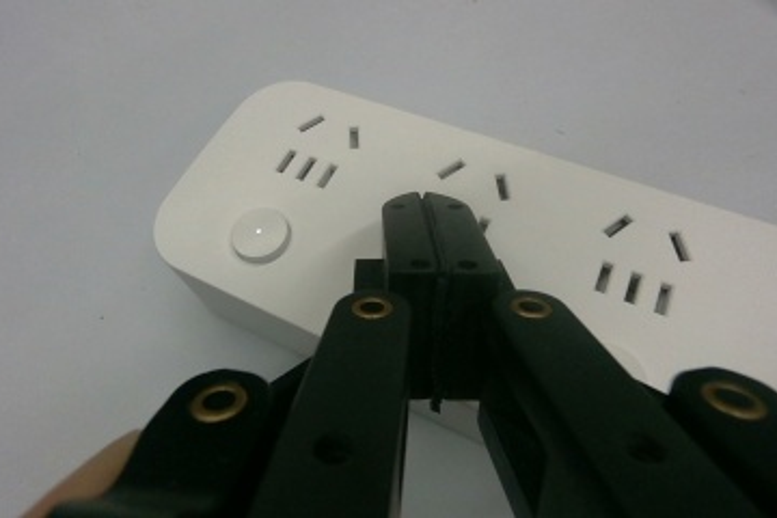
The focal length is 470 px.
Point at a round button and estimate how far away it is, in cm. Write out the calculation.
Location: (260, 238)
Opposite edges: (232, 235), (290, 235)
Apparent size = 290 − 232 = 58 px
Real size ≈ 1.5 cm
Depth = focal length × real size ÷ apparent size = 470 × 1.5 ÷ 58 = 12.2 cm
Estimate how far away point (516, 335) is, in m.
0.071
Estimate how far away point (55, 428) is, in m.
0.131
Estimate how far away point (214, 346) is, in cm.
13.8
